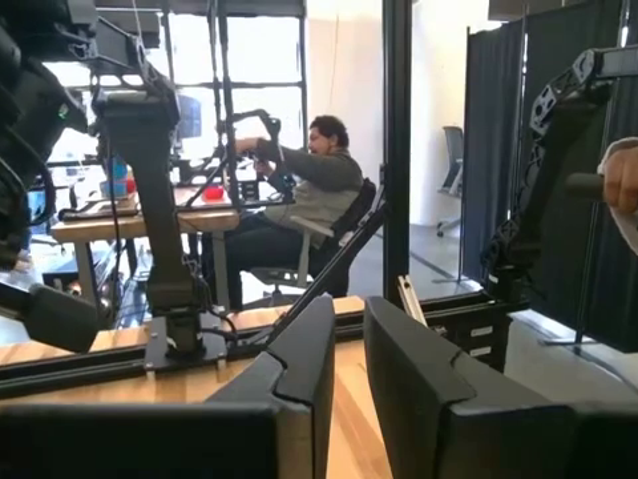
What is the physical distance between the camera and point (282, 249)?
8.129 feet

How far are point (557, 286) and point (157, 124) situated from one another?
2.726 meters

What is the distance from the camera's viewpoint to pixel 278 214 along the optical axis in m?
2.511

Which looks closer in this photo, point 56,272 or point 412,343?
point 412,343

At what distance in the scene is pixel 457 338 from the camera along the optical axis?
2.672 feet

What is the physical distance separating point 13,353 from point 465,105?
3243 millimetres

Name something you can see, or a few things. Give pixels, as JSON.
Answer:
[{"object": "seated person", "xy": [309, 174]}]

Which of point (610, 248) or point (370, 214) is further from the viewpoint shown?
point (610, 248)

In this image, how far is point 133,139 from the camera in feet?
1.652

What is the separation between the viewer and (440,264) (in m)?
3.737

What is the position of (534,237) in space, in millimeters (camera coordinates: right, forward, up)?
(397, 795, 4)

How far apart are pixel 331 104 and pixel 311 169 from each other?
2.081m

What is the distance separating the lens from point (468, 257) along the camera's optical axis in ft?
11.069

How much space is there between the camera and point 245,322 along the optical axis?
2.714 ft

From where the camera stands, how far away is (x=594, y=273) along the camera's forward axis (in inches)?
94.01

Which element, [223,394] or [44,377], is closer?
[223,394]

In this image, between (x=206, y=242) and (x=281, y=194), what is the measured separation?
54.6 cm

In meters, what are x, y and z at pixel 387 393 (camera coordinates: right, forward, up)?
(0.013, 0.084, -0.030)
